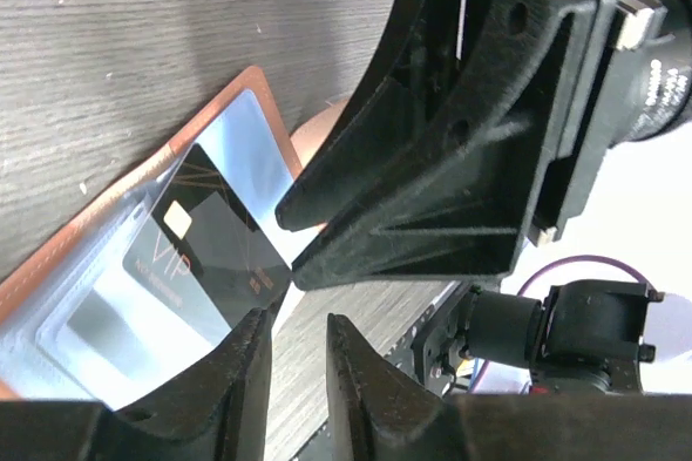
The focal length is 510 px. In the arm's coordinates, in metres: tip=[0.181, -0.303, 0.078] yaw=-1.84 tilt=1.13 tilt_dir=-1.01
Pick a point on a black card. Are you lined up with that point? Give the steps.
Black card: pixel (203, 259)
Going straight down, the gripper lands at: (191, 301)
Error right in the image: about 0.008 m
Error up in the image: about 0.014 m
Image right, in the arm's axes = (cos(yaw), sin(yaw)) = (cos(-1.84), sin(-1.84)) = (-0.266, -0.964)
Image up, in the arm's axes = (-sin(yaw), cos(yaw)) = (0.964, -0.266)
Move = error right * image right + error up * image up = 0.008 * (-0.266, -0.964) + 0.014 * (0.964, -0.266) = (0.011, -0.011) m
New position = tip + move = (0.181, -0.303) + (0.011, -0.011) = (0.192, -0.314) m
Length of the move = sqrt(0.011^2 + (-0.011)^2) = 0.016 m
Lined up (within 0.02 m)? 0.016 < 0.02, so yes
